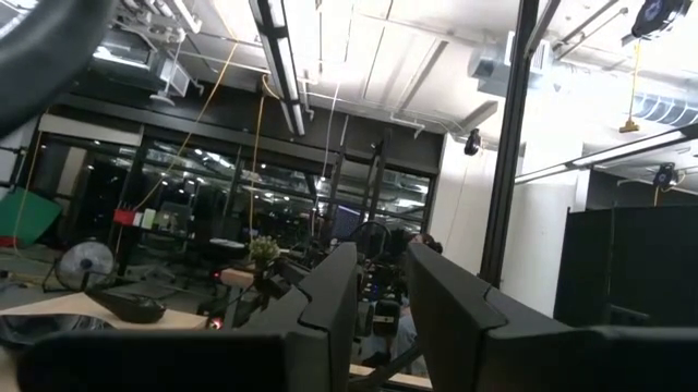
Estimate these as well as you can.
Q1. How far from the camera would you say the spot at pixel 649,130 is (m)?
A1. 2.61 meters

Q2. How far is the spot at pixel 74,206 away from the spot at pixel 156,277 (m)?
A2. 1.46 meters

Q3. Find the depth of the spot at pixel 152,16. Report lengths in m.
A3. 3.34 meters

Q4. What's the camera depth reading for the spot at pixel 233,60 (m)?
A4. 3.96 meters

Q5. Please report the distance between the lens and the spot at pixel 203,236. Report lengths in m.
A5. 4.38 meters

Q6. Is the spot at pixel 658,174 nearer the camera than the spot at pixel 156,277 is? (yes/no)
A6. yes

